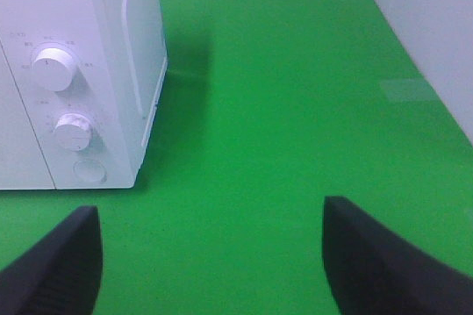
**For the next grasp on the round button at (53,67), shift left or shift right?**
Hmm, left.

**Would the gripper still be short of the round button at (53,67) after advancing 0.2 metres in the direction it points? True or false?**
True

